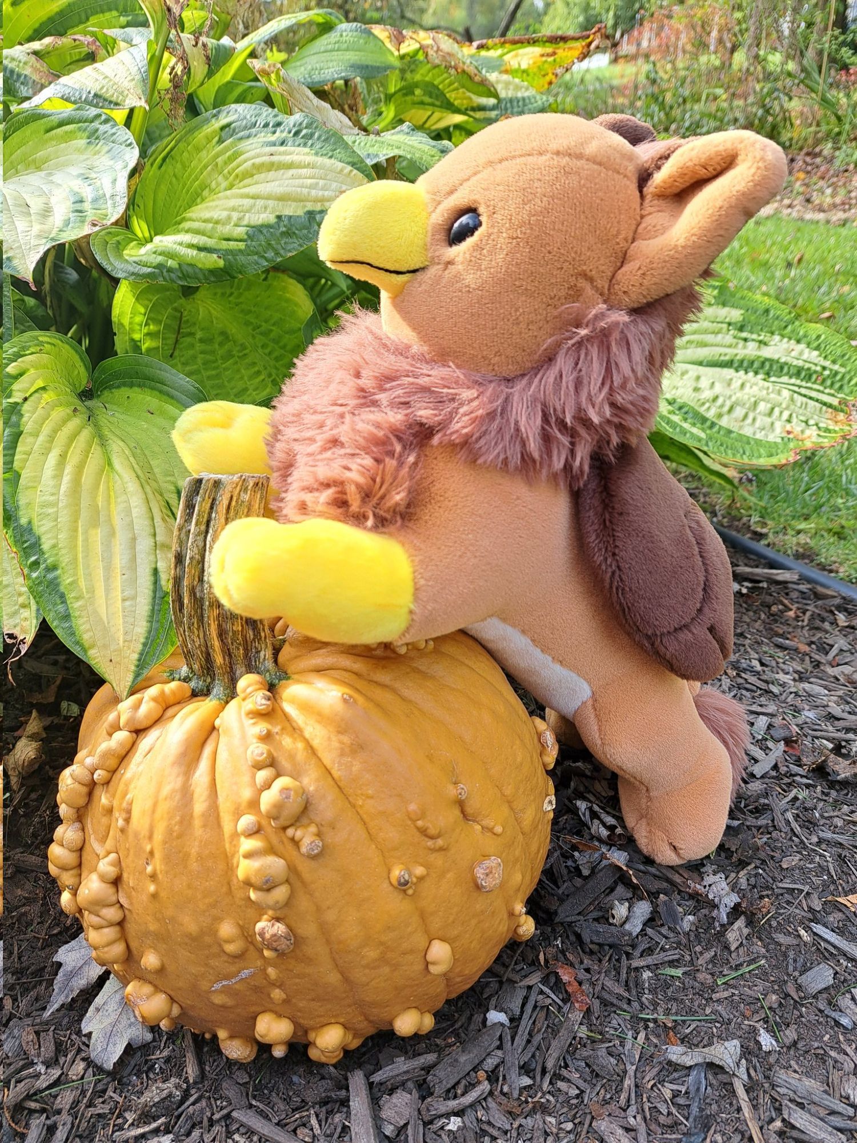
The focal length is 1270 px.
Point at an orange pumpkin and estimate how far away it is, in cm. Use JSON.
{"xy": [300, 824], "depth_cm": 52.1}
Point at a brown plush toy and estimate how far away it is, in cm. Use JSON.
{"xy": [519, 446], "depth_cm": 52.0}
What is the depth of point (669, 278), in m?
0.508
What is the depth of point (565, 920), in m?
0.653
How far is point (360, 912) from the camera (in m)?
0.529
